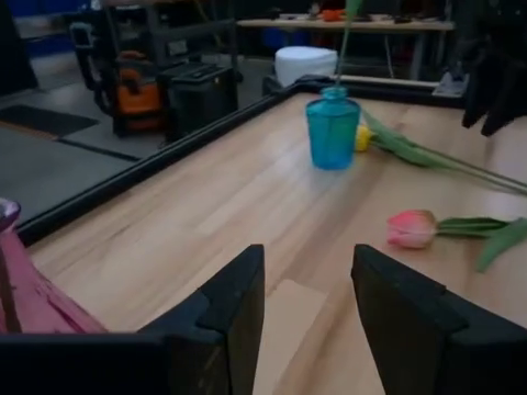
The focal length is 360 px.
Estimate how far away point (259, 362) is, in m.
0.238
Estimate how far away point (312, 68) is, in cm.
236.2
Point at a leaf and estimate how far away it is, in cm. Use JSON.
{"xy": [516, 232], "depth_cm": 34.1}
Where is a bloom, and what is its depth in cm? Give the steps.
Location: (412, 225)
Edges: (388, 229), (436, 229)
Apparent span = 436 − 388 = 48 px
True span ≈ 4.2 cm
Distance from the camera = focal length × true span ÷ apparent span = 360 × 4.2 ÷ 48 = 31.5 cm
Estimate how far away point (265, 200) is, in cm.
41.5
